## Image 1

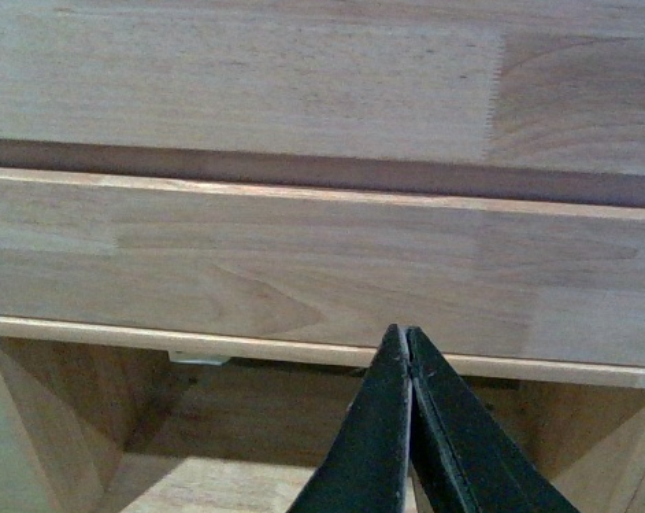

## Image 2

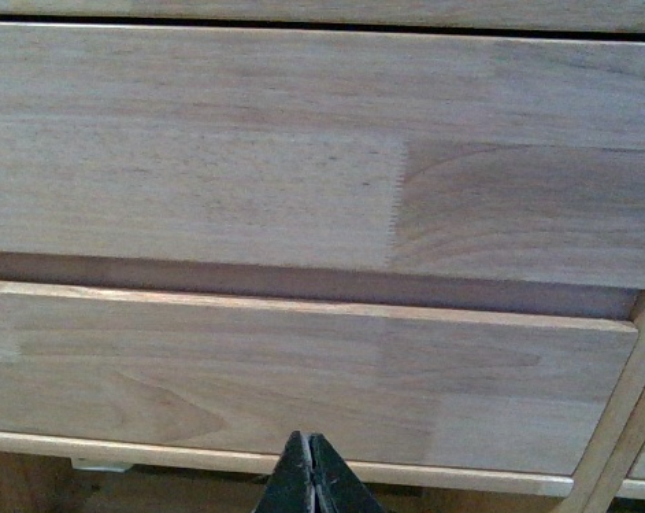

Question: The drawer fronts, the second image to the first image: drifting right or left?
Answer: right

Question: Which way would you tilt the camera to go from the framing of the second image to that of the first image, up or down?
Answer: down

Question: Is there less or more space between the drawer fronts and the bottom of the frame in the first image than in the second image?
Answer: more

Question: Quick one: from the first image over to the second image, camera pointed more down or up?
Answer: up

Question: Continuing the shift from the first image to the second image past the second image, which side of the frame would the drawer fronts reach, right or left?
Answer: left

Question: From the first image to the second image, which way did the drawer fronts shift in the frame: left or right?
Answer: left

